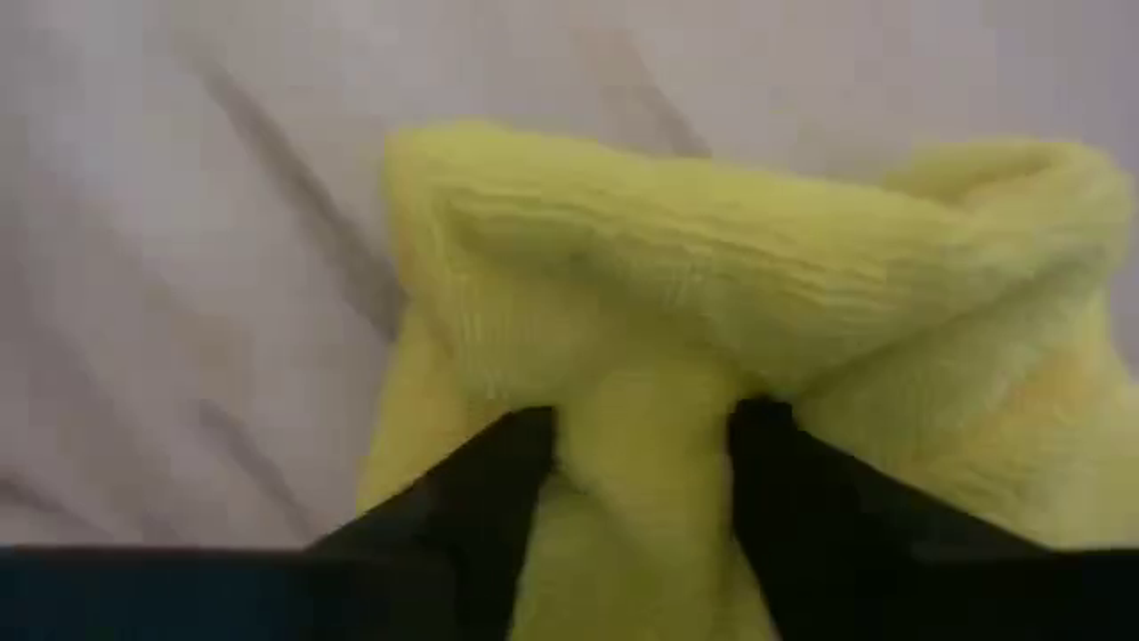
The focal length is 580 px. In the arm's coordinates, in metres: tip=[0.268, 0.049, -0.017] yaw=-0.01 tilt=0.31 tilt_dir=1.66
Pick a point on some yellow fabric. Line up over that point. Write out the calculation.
Yellow fabric: pixel (714, 267)
Where the gripper would land: (628, 422)
Gap right in the image ≈ 0.012 m
Gap up in the image ≈ 0.028 m
Image right, in the arm's axes = (cos(yaw), sin(yaw)) = (cos(-0.01), sin(-0.01)) = (1.000, -0.010)
Image up, in the arm's axes = (-sin(yaw), cos(yaw)) = (0.010, 1.000)
Move = gap right × image right + gap up × image up = 0.012 × (1.000, -0.010) + 0.028 × (0.010, 1.000) = (0.012, 0.028) m
Target = tip + move = (0.268, 0.049) + (0.012, 0.028) = (0.280, 0.077) m
Distance to move = √(0.012² + 0.028²) = 0.030 m
Lined up before moving (within 0.02 m)? 0.030 ≥ 0.02, so no
